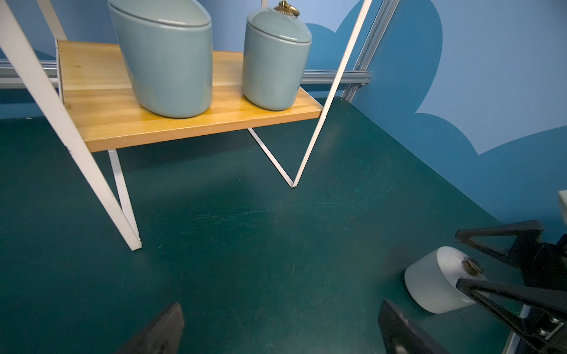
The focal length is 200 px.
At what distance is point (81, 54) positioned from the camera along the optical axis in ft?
0.758

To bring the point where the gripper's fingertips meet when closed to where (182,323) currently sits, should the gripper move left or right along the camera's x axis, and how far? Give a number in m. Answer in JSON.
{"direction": "left", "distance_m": 0.045}

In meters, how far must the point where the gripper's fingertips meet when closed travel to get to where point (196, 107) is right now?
0.186

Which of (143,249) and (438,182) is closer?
(143,249)

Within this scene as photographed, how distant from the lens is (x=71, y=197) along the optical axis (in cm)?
27.9

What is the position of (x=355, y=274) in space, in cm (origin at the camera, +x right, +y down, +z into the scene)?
(12.2, 12.3, 31.7)

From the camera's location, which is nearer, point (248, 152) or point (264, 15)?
point (264, 15)

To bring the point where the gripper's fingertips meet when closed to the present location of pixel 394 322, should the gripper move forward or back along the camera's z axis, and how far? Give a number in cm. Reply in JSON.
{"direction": "back", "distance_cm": 2.2}

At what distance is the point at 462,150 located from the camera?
57.9 centimetres

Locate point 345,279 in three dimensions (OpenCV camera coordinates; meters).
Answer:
(0.102, 0.126, 0.308)

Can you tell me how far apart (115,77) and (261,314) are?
0.311 meters

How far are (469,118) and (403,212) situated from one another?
370 millimetres

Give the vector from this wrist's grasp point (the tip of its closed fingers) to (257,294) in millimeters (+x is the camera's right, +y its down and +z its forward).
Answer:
(-30, 76, 169)

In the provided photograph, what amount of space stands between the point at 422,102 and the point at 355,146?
0.295 m

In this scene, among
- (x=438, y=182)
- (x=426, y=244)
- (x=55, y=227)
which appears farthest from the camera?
(x=438, y=182)

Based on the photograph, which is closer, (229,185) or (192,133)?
(192,133)

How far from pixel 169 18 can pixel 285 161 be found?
12.16 inches

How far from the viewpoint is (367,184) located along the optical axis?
45.7cm

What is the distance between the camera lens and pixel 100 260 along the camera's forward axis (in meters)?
0.242

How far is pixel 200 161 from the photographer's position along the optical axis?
1.228ft

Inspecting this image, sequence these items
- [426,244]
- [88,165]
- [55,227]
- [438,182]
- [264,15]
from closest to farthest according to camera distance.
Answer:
[88,165], [264,15], [55,227], [426,244], [438,182]

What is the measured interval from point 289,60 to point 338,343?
32.2 cm

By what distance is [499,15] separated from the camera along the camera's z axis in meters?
0.469

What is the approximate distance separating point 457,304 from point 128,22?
1.493 feet

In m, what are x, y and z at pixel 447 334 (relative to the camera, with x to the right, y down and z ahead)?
(0.253, 0.198, 0.297)

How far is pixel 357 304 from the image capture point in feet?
0.950

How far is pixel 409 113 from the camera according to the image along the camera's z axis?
0.666 metres
